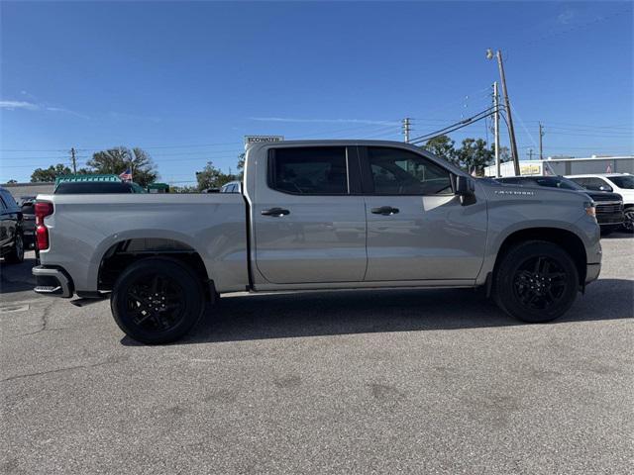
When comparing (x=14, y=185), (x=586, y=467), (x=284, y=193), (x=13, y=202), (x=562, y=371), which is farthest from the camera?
(x=14, y=185)

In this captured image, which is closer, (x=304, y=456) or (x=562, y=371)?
(x=304, y=456)

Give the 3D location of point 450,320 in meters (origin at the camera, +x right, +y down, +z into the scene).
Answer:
(1.48, 0.92, 5.25)

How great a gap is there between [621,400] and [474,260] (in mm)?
1926

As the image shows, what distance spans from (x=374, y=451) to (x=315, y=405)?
682 mm

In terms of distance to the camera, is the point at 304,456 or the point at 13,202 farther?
the point at 13,202

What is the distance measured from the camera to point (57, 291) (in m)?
4.56

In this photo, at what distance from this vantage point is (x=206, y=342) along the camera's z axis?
184 inches

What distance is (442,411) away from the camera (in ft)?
10.4

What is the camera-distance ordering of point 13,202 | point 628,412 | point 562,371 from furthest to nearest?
1. point 13,202
2. point 562,371
3. point 628,412

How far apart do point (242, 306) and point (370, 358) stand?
8.11ft

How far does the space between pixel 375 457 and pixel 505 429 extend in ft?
2.88

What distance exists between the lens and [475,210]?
489 centimetres

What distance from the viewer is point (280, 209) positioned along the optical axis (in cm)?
466

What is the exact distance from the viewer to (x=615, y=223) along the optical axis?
40.3 ft

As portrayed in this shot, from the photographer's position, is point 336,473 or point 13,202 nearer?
point 336,473

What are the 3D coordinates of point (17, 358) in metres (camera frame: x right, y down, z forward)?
(-2.80, 1.13, 4.42)

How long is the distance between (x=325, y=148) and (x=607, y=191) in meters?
11.9

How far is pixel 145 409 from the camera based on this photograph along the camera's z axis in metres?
3.29

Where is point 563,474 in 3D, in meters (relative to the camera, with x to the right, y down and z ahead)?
(1.28, 1.23, 2.46)

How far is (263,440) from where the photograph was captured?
2.86 m

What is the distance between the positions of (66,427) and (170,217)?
6.73 feet

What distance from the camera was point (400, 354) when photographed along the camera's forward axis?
421 centimetres
